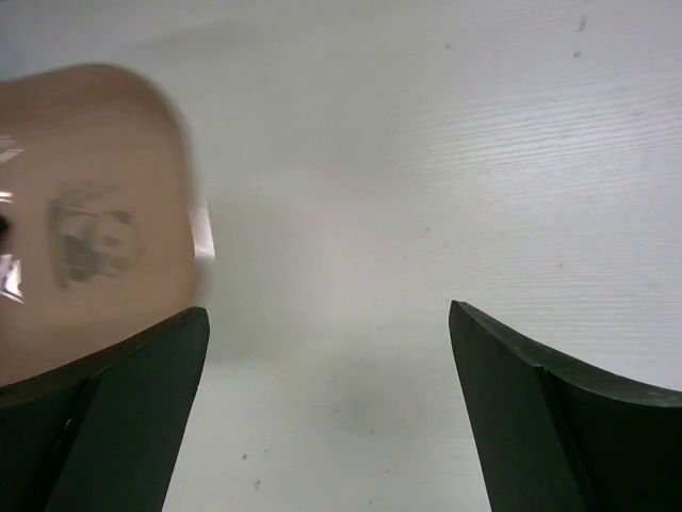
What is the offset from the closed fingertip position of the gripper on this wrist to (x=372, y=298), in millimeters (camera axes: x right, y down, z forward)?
(29, 13, 203)

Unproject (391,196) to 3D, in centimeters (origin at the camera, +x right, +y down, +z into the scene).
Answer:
(3.9, -5.1, 34.4)

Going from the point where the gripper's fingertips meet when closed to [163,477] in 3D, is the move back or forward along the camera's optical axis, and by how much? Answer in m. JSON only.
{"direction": "back", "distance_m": 0.038}

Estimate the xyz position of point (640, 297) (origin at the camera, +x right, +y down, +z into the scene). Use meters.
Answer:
(0.212, 0.027, 0.296)

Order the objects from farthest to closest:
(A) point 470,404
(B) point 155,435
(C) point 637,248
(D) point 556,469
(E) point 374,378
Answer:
(E) point 374,378 > (C) point 637,248 > (A) point 470,404 > (B) point 155,435 > (D) point 556,469

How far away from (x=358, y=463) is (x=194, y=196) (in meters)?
0.282

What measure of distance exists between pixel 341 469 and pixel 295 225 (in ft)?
0.712

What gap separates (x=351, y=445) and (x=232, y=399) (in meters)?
0.118

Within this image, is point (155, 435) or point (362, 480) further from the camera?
point (362, 480)

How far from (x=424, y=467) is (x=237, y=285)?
0.739ft

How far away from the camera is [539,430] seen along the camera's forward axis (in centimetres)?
8.1

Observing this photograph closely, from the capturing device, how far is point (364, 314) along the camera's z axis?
1.161 ft

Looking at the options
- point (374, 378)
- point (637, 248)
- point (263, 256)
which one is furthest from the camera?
point (263, 256)

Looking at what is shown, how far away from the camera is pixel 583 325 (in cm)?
30.8

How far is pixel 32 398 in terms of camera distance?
71 mm

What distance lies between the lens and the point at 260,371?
1.260 feet

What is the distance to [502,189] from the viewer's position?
0.320 m

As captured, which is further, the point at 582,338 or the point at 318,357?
the point at 318,357

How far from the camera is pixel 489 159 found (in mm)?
322

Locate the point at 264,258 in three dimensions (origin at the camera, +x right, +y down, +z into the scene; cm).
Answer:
(-7.0, 0.0, 37.8)

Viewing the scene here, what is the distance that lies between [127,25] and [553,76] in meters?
0.396

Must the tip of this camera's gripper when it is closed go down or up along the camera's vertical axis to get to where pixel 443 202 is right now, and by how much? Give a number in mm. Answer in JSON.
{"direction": "up", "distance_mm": 64}

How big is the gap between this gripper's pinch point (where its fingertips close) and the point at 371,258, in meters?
0.204

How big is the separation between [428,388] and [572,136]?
0.221 m

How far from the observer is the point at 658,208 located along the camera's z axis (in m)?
0.292

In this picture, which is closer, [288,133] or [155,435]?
[155,435]

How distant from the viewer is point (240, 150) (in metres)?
0.381
